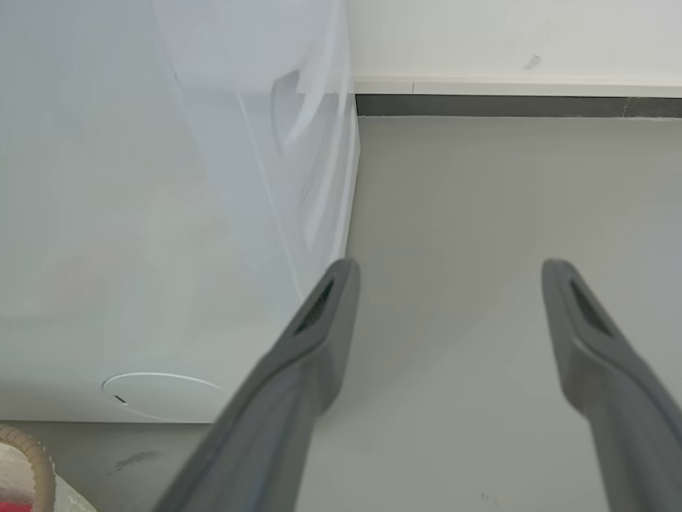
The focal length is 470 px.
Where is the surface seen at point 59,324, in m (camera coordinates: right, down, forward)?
(-0.187, 0.046, 0.359)

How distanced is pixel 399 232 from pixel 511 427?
1.033ft

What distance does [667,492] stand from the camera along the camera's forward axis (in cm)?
5.5

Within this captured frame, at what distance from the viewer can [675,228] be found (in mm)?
599

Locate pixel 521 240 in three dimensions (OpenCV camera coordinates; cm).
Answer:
(25.5, -2.2, 62.7)

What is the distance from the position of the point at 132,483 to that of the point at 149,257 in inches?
12.01

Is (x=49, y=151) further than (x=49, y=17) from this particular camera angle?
Yes

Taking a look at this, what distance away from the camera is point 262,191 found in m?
0.313

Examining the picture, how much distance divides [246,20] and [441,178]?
504 millimetres

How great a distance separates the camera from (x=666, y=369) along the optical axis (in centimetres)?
46.7

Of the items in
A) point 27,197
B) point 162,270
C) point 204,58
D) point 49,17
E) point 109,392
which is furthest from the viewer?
point 109,392

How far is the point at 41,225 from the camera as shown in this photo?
0.914 ft

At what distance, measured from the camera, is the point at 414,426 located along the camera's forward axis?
1.577 ft

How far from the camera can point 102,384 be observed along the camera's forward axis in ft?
1.411

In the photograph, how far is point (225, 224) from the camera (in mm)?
265

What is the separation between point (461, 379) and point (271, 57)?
369 millimetres

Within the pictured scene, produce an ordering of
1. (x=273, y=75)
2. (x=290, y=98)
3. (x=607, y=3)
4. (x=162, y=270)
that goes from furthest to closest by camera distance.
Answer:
(x=607, y=3) → (x=290, y=98) → (x=273, y=75) → (x=162, y=270)

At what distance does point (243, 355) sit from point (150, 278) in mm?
99

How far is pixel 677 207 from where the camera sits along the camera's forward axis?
62.6 centimetres

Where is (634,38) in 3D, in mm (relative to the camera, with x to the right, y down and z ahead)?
(487, -370, 688)

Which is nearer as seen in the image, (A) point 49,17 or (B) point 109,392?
(A) point 49,17

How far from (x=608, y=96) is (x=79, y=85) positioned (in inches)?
32.73

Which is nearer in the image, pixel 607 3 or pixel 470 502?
pixel 470 502
